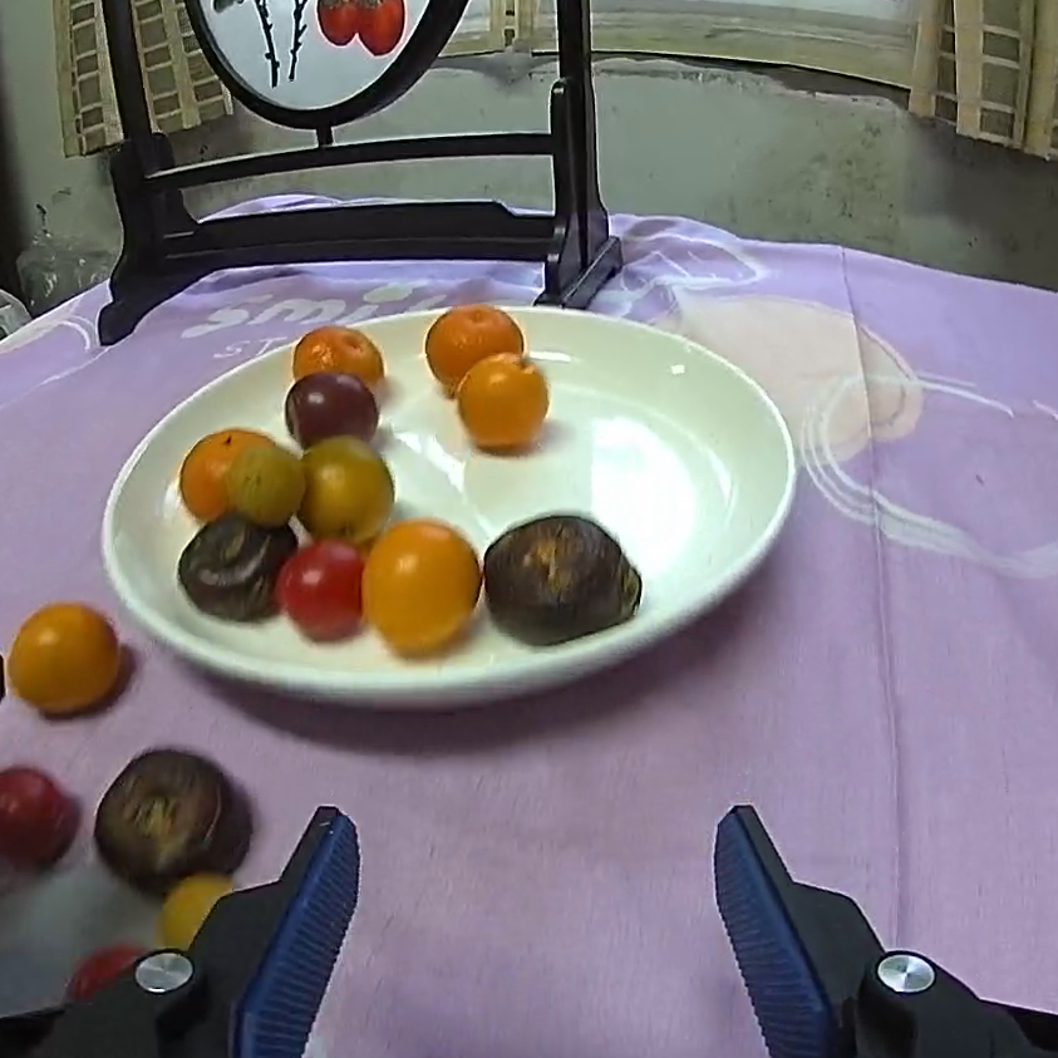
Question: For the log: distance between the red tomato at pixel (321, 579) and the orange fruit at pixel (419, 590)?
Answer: 3.4 centimeters

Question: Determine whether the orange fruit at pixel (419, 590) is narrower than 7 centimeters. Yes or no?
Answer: yes

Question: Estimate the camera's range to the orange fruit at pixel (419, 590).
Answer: 21.5 centimeters

